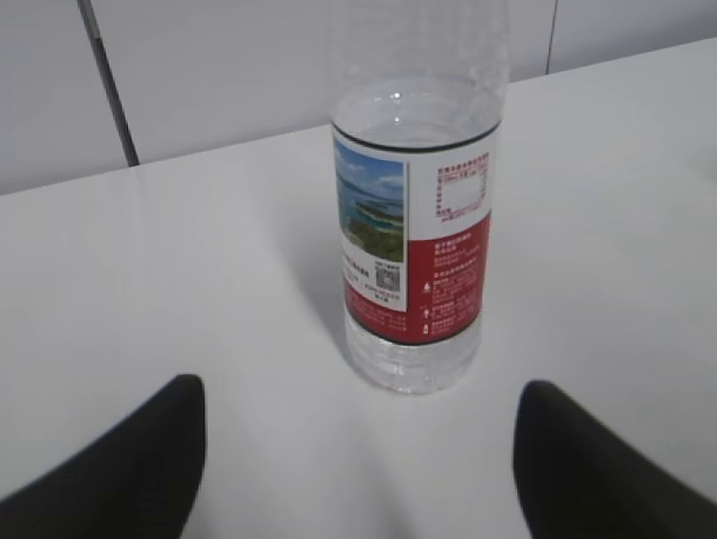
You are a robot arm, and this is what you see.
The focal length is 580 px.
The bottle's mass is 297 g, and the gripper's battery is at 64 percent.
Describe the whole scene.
A clear plastic bottle with a red and white label stands on a plain white surface, with its top cut off by the edge of the photo. Two dark, blurry gripper fingers reach in from the bottom corners. Behind the surface are pale grey panels with dark gaps between them.
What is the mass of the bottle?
The bottle's mass is 297 g.
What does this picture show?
It shows a clear, labelled plastic bottle on a white surface, in front of the two dark fingers of a gripper.
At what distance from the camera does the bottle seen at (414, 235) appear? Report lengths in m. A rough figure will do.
0.20m
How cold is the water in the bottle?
Can't tell from the photo.
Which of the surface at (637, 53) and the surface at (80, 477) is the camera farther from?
the surface at (637, 53)
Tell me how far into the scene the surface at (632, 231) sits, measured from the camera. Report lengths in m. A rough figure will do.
0.34m
